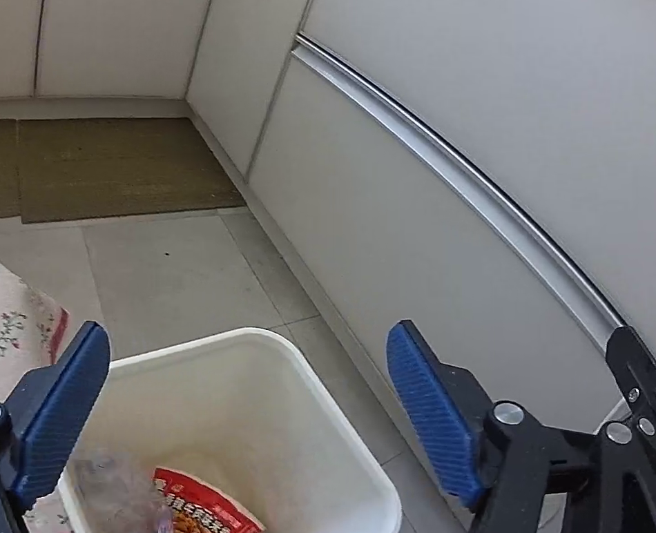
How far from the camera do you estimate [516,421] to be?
81 mm

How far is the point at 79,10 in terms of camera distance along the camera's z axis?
2.248ft

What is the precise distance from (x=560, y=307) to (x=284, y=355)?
0.956 feet

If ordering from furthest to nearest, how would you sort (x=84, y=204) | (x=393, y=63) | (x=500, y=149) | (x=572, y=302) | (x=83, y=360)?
(x=84, y=204)
(x=393, y=63)
(x=500, y=149)
(x=572, y=302)
(x=83, y=360)

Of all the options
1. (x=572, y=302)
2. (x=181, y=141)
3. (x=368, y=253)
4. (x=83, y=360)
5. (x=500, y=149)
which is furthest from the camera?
(x=181, y=141)

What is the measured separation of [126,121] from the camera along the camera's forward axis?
97.6 cm

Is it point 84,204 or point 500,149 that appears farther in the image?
point 84,204

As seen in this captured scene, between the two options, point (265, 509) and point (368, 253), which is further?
point (368, 253)

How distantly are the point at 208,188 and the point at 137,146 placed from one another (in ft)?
0.720

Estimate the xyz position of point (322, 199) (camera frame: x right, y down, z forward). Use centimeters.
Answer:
(-0.8, -10.7, 67.9)

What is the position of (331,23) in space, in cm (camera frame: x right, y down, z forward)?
(1.9, -37.4, 58.8)

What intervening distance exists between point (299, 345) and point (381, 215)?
27.7 cm

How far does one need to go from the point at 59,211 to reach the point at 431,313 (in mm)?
682

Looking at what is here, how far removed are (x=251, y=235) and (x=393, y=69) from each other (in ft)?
1.576

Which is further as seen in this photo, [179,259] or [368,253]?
[179,259]

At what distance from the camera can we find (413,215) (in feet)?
1.794

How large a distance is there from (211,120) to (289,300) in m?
0.471

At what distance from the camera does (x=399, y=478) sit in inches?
24.33

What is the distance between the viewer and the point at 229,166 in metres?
0.968

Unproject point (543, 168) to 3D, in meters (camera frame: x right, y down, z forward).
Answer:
(0.232, -0.094, 0.403)

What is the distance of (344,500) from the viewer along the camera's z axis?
347 mm

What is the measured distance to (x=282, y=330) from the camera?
74.1 cm

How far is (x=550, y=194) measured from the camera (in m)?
0.402
